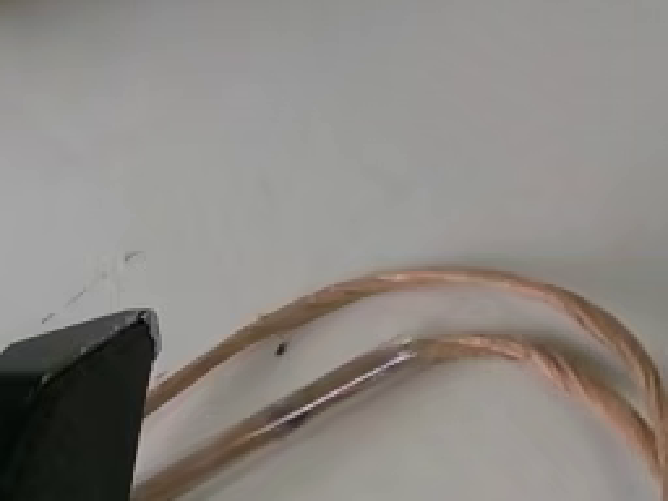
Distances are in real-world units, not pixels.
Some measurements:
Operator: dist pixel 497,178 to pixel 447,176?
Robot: 0.9 cm
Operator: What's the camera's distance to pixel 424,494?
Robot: 16.0 cm
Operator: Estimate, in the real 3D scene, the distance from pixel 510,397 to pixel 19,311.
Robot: 9.5 cm
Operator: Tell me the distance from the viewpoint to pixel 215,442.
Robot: 17.6 cm
